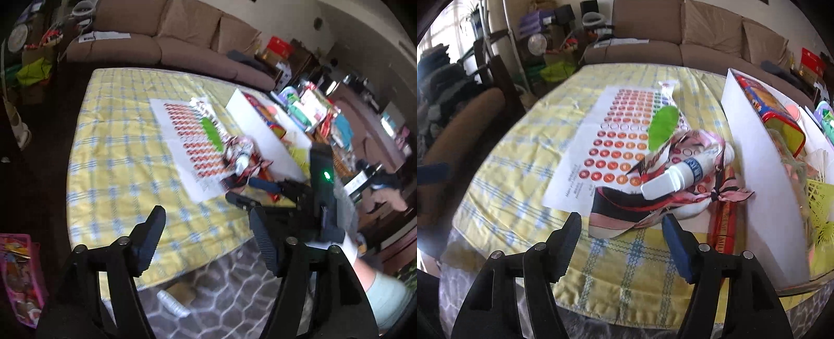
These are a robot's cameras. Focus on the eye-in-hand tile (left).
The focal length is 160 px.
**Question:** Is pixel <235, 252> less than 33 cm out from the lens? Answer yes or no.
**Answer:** Yes

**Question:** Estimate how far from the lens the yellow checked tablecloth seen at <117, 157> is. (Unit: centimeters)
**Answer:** 20.9

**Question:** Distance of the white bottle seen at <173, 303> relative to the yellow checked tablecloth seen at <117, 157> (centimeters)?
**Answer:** 20.3

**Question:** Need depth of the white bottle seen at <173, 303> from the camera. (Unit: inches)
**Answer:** 4.4

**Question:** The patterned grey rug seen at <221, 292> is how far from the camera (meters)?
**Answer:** 0.152

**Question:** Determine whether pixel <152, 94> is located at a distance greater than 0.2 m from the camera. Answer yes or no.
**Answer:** Yes

